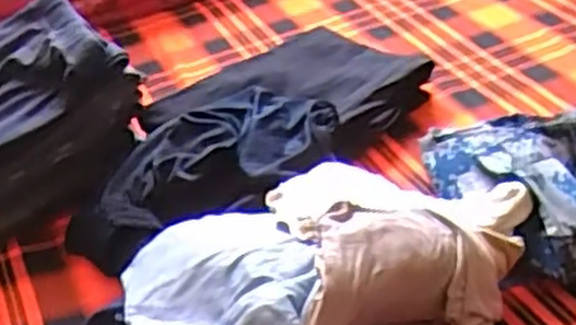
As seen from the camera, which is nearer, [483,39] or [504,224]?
[504,224]

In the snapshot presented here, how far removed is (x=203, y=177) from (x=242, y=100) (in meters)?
0.154

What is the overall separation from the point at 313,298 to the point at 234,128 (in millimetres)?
374

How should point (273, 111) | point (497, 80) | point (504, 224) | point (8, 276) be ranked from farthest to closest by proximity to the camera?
point (497, 80) > point (273, 111) > point (8, 276) > point (504, 224)

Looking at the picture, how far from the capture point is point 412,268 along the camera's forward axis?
0.692 meters

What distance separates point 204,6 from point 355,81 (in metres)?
0.413

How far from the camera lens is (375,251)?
2.280 feet

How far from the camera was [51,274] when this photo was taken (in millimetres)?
911

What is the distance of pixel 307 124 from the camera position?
1.011 m

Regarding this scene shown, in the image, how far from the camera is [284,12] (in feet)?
4.499

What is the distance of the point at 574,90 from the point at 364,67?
28.9 centimetres

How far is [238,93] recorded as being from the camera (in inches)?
42.85

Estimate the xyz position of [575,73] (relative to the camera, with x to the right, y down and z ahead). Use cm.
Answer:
(40.4, -12.4, 112.9)

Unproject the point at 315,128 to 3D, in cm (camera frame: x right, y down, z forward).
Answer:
(3.4, -4.2, 101.1)

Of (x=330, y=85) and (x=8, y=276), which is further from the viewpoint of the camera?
(x=330, y=85)

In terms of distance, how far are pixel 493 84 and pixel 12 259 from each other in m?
0.672

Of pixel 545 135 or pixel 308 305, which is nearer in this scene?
pixel 308 305

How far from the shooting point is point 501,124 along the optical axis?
1005 millimetres

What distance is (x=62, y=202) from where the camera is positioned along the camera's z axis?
0.922 metres

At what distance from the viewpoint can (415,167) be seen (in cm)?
101.2

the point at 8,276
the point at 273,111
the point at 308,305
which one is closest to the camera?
the point at 308,305

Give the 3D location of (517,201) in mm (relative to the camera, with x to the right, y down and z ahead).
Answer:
(236, 40, 834)

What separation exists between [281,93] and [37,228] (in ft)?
1.150
